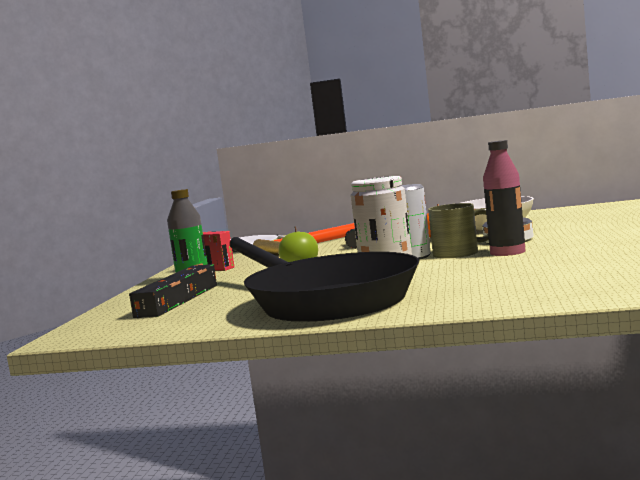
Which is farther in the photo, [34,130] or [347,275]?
[34,130]

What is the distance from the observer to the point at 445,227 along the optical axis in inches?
47.53

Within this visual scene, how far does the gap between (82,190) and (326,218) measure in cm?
304.2

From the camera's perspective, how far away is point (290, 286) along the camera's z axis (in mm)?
1088

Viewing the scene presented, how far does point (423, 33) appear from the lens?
2.352 m

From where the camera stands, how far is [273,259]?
112.9 cm

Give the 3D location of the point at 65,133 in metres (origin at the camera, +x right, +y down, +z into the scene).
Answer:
(-1.528, -0.640, 4.448)

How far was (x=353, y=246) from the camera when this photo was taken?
56.00 inches

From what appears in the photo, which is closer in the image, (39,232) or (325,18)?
(39,232)

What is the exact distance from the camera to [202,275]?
46.80 inches

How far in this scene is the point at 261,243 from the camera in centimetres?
150.7

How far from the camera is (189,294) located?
1.146 meters

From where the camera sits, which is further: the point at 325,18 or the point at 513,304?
the point at 325,18

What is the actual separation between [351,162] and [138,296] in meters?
0.891

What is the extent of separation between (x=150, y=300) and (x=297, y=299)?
26.3 centimetres

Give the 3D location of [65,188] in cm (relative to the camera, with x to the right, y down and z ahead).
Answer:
(-153.1, -31.0, 445.7)

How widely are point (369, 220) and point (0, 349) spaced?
11.453ft
